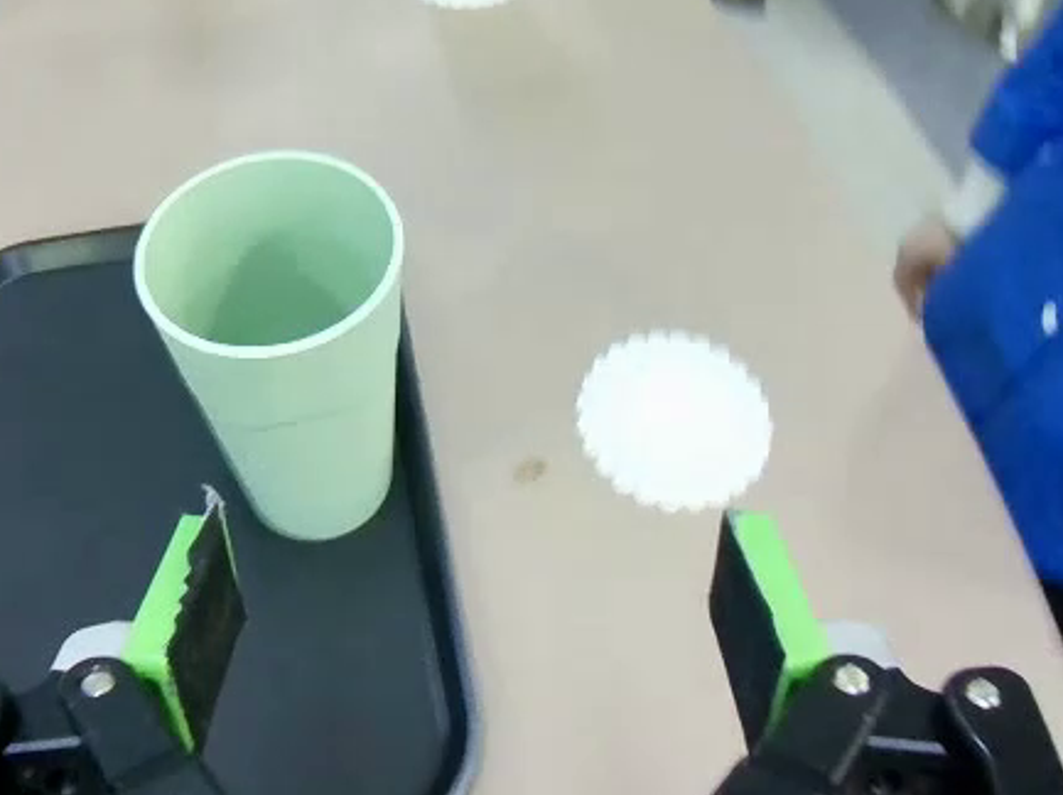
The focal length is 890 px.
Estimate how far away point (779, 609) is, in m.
0.102
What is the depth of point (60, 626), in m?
0.342
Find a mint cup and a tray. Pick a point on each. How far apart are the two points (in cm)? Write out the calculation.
Mint cup: at (266, 263), depth ~ 33.5 cm
Tray: at (65, 447), depth ~ 40.0 cm
Offset in the image plane ~ 14.8 cm
Depth offset = 40.0 - 33.5 = 6.5 cm
Distance = sqrt(offset in the image plane**2 + depth offset**2) = sqrt(14.8**2 + 6.5**2) = 16.2 cm
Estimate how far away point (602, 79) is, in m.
0.591
